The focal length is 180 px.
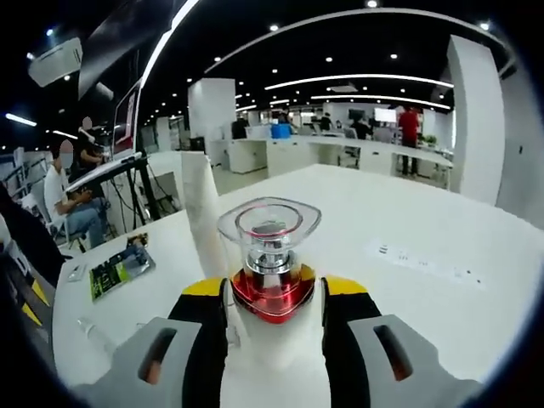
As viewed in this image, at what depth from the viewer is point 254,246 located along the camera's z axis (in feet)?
0.251

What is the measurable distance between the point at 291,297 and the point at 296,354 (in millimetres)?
119

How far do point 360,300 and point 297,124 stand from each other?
16.402 ft

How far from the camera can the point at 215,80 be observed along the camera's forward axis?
3.724m

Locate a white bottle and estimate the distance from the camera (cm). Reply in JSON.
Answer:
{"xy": [270, 256], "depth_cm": 7.7}

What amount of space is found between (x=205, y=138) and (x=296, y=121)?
8.129ft

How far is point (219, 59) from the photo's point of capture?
9.374 feet

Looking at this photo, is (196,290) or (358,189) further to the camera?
(358,189)

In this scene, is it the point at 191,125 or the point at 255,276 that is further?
the point at 191,125

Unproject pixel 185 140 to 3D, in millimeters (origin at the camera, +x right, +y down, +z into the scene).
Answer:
(-2583, -1768, 4648)

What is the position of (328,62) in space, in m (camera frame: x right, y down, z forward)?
(1.295, -3.259, 3.171)

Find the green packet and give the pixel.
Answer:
(119, 268)

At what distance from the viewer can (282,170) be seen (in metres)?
2.821

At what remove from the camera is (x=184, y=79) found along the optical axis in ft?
11.607

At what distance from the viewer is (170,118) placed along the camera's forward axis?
14.045 ft

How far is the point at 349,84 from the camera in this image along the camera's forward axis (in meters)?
4.292

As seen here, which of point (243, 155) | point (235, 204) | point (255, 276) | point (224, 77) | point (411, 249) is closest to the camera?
point (255, 276)

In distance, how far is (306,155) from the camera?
97.15 inches

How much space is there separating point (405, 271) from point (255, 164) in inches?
146.14

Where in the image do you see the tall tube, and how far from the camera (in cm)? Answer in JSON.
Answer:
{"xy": [204, 213], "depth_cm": 12.3}
